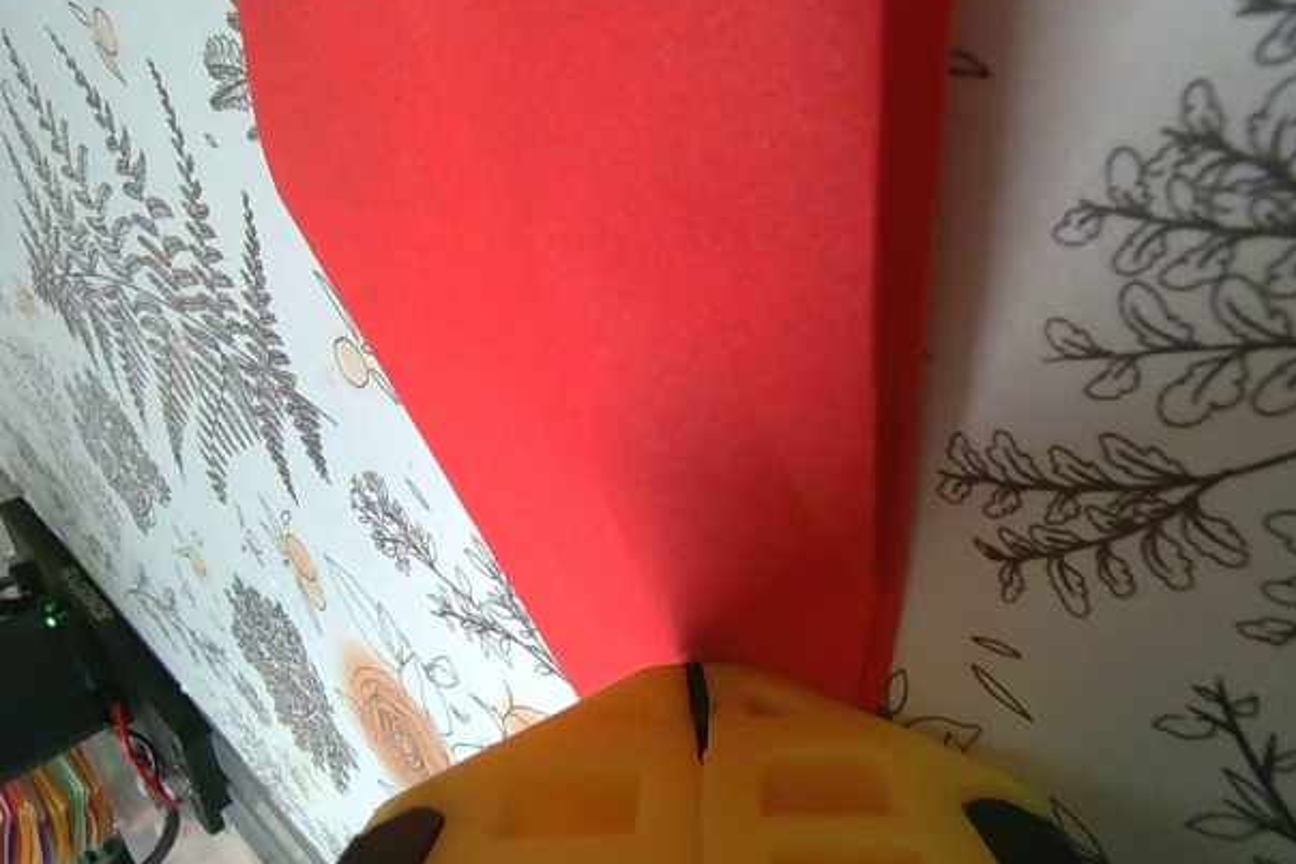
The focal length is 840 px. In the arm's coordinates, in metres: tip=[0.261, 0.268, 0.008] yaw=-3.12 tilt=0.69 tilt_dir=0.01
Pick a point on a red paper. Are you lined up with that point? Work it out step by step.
Red paper: at (604, 129)
Spot straight below the gripper: (713, 697)
Error right in the image ≈ -0.008 m
Error up in the image ≈ 0.062 m
Image right, in the arm's axes = (cos(yaw), sin(yaw)) = (cos(-3.12), sin(-3.12)) = (-1.000, -0.022)
Image up, in the arm's axes = (-sin(yaw), cos(yaw)) = (0.022, -1.000)
Move = error right × image right + error up × image up = -0.008 × (-1.000, -0.022) + 0.062 × (0.022, -1.000) = (0.009, -0.062) m
Goal = tip + move = (0.261, 0.268) + (0.009, -0.062) = (0.270, 0.206) m
Distance to move = √(0.009² + (-0.062)²) = 0.063 m
Lined up (within 0.02 m)? 0.063 ≥ 0.02, so no
